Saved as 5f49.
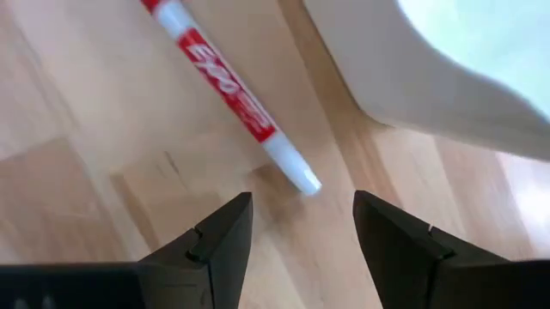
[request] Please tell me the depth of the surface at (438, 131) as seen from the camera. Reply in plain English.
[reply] From the lens, the surface at (438, 131) is about 8.3 centimeters away.
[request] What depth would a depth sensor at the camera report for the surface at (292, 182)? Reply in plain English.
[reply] Looking through the camera, the surface at (292, 182) is about 12.3 centimeters away.
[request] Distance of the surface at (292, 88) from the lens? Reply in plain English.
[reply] Looking through the camera, the surface at (292, 88) is about 11.9 centimeters away.
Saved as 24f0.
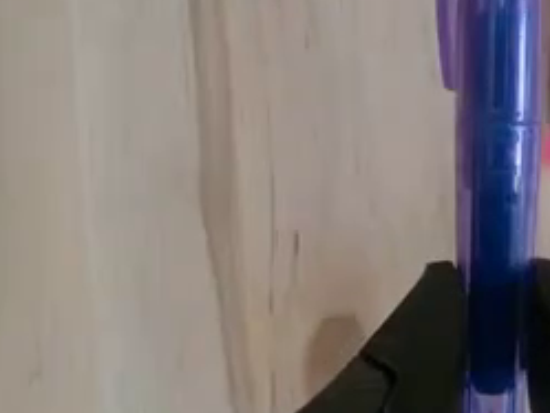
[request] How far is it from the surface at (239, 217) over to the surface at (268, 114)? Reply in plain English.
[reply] A string stretched from the surface at (239, 217) to the surface at (268, 114) would measure 3.0 centimeters.
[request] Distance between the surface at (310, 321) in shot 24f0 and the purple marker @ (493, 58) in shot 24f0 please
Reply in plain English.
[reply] distance from the surface at (310, 321) in shot 24f0 to the purple marker @ (493, 58) in shot 24f0 is roughly 12.5 centimeters
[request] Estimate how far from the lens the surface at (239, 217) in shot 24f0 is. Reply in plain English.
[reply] The camera depth at the surface at (239, 217) in shot 24f0 is 20.5 centimeters.
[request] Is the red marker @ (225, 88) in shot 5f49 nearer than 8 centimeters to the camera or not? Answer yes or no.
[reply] No.
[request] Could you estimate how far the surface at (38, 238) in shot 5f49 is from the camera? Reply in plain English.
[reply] Relative to the camera, the surface at (38, 238) in shot 5f49 sits at a depth of 10.8 centimeters.
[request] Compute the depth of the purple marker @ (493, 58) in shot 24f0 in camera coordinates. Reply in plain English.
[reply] The z-distance from the camera to the purple marker @ (493, 58) in shot 24f0 is 8.7 centimeters.
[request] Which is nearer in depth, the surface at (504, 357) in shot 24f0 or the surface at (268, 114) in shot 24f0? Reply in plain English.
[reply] Looking at the surface at (504, 357) in shot 24f0 and the surface at (268, 114) in shot 24f0, what sits nearer the lens is the surface at (504, 357) in shot 24f0.
